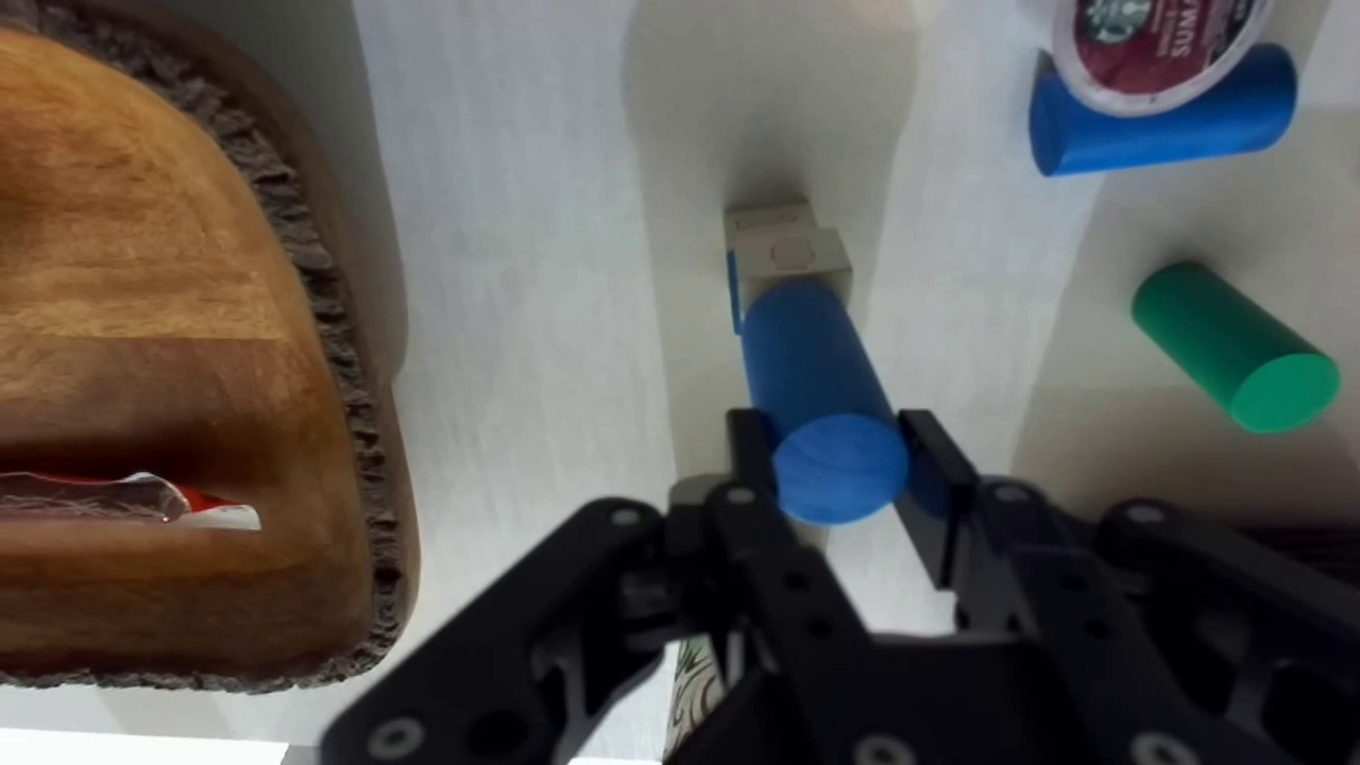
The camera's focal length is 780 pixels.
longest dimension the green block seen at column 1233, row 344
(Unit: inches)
Approximately 2.6 inches.

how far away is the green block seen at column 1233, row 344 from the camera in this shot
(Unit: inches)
Approximately 8.9 inches.

